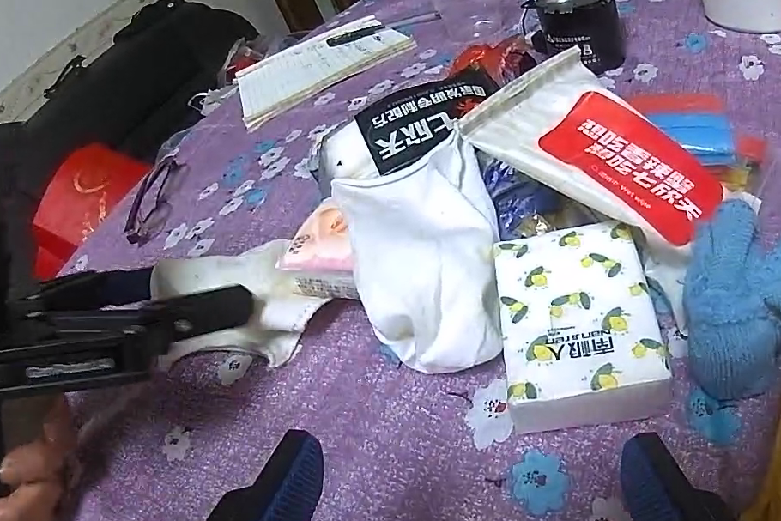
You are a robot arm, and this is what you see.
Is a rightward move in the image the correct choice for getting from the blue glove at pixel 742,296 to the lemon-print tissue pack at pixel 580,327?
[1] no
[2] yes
[1]
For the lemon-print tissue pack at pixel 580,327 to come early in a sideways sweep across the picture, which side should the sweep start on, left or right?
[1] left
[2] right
[2]
